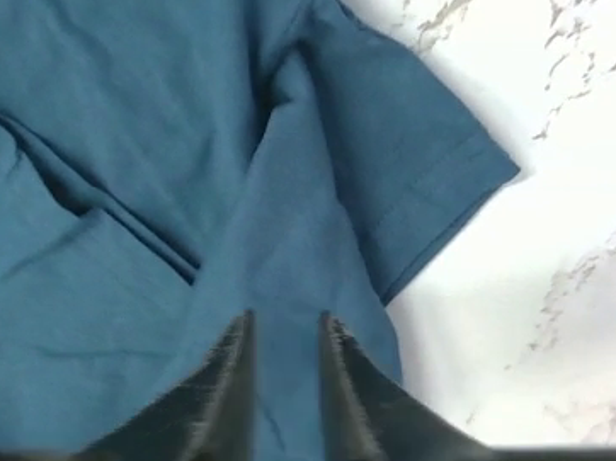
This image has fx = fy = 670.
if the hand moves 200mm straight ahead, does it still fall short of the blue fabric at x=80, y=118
nope
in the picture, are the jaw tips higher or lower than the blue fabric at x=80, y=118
lower
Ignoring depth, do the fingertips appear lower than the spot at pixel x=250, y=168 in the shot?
yep
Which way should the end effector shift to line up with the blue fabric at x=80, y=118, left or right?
left
